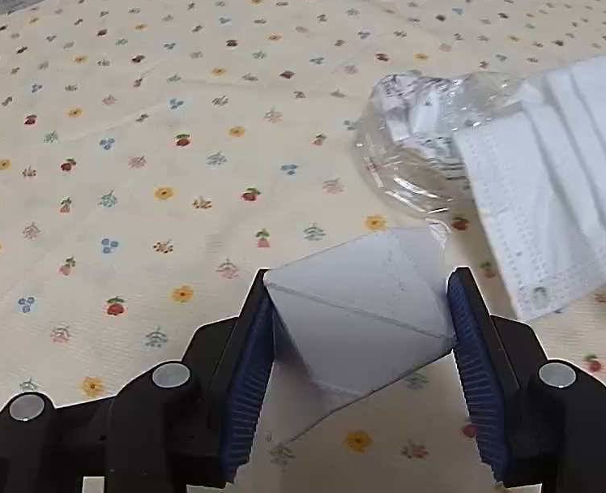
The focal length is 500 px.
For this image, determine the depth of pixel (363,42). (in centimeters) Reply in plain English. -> Approximately 27.7cm.
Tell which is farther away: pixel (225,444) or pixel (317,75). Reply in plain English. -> Pixel (317,75), I'd say.
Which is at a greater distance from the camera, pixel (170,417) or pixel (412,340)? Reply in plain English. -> Probably pixel (412,340).
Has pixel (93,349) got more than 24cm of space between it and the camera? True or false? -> false
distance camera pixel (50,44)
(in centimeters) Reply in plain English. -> It's roughly 27.1cm from the lens.
